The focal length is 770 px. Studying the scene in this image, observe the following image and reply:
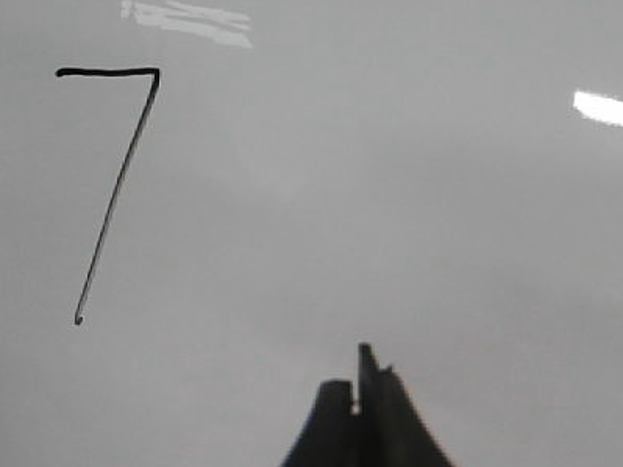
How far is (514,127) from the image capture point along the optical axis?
33.0cm

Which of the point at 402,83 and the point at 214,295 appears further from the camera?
the point at 214,295

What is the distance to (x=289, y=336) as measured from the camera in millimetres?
373

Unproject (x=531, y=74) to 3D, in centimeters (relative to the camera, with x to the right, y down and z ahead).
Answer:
(9.5, -6.9, 32.7)

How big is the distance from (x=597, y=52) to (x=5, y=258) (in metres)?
0.332

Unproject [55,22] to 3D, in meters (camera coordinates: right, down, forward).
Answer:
(-0.139, -0.115, 0.429)

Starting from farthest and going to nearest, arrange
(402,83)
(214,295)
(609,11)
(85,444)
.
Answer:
(85,444) → (214,295) → (402,83) → (609,11)

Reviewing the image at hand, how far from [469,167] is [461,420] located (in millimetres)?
112

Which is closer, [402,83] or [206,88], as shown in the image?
[402,83]

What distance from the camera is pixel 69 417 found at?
432 millimetres

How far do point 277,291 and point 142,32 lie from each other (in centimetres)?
15.5

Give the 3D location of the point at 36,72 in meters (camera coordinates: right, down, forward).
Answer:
(-0.152, -0.089, 0.435)

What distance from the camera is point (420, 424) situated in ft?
0.319

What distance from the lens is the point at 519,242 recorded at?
329mm

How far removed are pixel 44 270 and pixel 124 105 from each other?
10.4 cm

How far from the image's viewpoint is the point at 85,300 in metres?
0.425

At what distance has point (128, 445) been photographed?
1.359 ft

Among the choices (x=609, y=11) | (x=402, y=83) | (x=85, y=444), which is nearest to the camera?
(x=609, y=11)

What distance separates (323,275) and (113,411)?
14.4cm

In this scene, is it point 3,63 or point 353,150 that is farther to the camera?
point 3,63

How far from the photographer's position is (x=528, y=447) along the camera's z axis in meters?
0.327

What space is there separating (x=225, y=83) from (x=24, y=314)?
0.177 metres

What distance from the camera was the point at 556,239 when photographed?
1.061 feet
